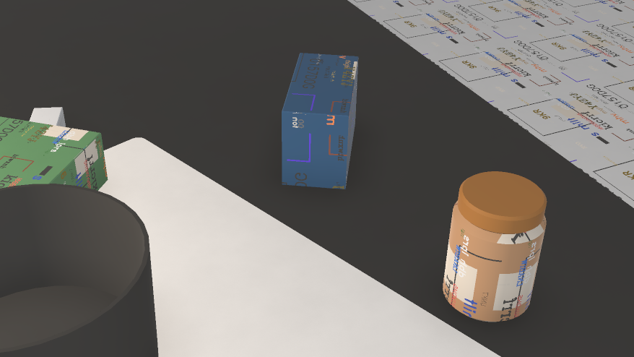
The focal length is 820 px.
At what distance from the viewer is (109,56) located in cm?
99.6

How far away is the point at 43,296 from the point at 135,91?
1.149ft

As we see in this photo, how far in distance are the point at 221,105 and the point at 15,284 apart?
1.115 feet

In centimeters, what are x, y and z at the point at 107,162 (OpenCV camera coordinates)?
(-20.2, -1.5, 79.1)

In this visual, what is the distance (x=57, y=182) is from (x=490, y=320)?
365 millimetres

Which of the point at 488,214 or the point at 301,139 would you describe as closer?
the point at 488,214

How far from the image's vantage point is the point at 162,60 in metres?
0.988

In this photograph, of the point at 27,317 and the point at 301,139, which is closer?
the point at 27,317

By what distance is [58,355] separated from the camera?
1.528ft

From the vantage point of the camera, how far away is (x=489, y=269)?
581mm

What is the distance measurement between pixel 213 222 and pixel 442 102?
0.326 meters

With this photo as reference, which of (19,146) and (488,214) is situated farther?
(19,146)

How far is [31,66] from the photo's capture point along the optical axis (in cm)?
96.9

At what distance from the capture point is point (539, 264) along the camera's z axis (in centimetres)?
67.3

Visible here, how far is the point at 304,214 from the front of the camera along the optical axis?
72.5 centimetres

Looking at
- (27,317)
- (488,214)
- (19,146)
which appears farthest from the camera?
(19,146)

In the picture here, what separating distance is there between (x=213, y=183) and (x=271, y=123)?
0.414ft

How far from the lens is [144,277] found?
51.3 centimetres

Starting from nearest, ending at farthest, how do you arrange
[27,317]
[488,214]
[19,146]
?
[488,214] < [27,317] < [19,146]

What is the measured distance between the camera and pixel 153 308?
0.549 m

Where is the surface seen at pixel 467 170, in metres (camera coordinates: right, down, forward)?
(0.146, -0.008, 0.792)

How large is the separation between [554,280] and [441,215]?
0.388 feet

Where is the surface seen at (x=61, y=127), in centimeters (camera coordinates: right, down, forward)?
(-23.2, -4.6, 74.3)
